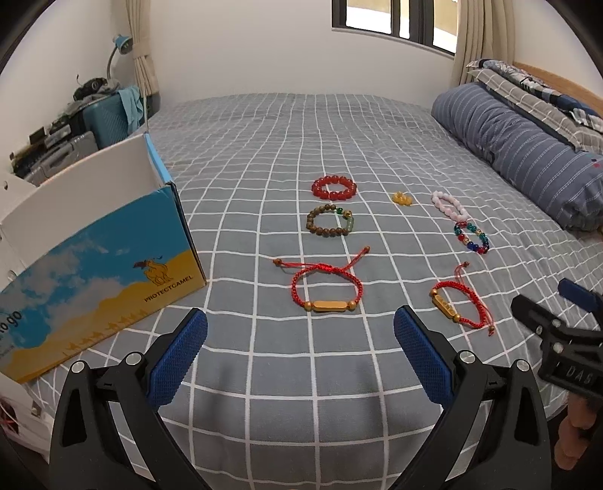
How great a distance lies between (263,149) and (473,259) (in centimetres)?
49.1

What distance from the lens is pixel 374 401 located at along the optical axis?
136mm

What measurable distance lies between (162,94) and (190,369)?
1434 mm

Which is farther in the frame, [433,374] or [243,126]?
[243,126]

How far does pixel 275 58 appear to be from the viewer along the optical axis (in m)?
0.866

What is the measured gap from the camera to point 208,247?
25.4 cm

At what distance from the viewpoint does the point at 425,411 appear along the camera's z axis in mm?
123

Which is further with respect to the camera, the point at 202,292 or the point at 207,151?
the point at 207,151

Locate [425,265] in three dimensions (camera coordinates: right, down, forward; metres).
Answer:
(0.145, 0.020, 0.240)

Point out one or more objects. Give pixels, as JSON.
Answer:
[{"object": "red bead bracelet", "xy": [334, 187]}, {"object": "brown bead bracelet", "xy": [331, 219]}]

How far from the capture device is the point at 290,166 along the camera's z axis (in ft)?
1.428

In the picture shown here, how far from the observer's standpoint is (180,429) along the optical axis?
0.380ft

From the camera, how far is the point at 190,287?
8.21 inches

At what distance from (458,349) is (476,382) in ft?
0.485

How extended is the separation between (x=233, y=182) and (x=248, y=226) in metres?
0.135

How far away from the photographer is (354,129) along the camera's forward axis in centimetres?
69.8

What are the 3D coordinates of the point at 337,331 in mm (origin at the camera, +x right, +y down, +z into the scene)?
(32, 71, 186)

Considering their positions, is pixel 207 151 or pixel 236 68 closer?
pixel 207 151
